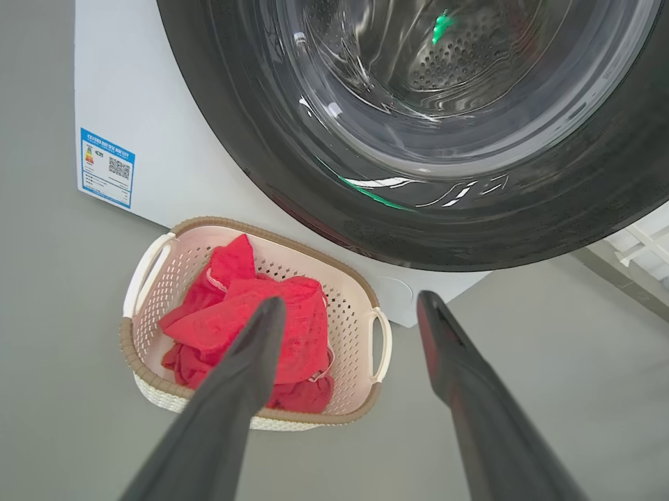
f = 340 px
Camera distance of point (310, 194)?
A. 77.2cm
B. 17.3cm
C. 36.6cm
C.
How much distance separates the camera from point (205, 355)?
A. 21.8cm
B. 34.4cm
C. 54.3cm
B.
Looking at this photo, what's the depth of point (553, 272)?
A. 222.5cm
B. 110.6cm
B.
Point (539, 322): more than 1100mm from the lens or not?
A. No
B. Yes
A.
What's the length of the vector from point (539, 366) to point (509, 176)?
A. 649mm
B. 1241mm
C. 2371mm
A.
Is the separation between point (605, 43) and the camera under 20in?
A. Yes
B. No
A.
